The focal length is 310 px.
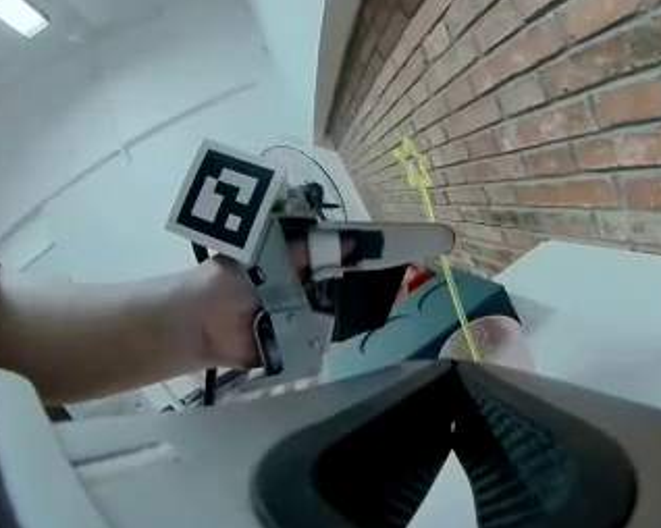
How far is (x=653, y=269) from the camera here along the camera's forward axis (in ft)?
0.834

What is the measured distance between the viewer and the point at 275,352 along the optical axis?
0.721 ft

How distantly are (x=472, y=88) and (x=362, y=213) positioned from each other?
2.091 metres

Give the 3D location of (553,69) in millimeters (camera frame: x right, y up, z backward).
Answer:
(273, 255, -284)

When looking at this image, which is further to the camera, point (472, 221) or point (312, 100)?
point (312, 100)

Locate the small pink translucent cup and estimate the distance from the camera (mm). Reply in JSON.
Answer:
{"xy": [508, 344], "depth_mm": 233}

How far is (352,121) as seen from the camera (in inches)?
59.01

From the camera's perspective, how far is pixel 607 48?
0.643 feet

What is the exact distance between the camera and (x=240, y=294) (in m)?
0.213

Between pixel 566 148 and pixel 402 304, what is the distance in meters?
0.345

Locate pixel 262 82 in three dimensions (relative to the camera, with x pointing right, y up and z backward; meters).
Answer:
(-0.646, 1.454, -2.467)

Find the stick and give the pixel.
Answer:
(420, 181)

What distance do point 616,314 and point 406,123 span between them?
796 millimetres

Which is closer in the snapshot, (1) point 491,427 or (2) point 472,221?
(1) point 491,427

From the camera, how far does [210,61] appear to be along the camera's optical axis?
7.895 ft

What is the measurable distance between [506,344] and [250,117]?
8.970 ft

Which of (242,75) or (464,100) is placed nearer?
(464,100)

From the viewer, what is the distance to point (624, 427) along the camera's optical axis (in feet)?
0.156

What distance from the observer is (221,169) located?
19.6 centimetres
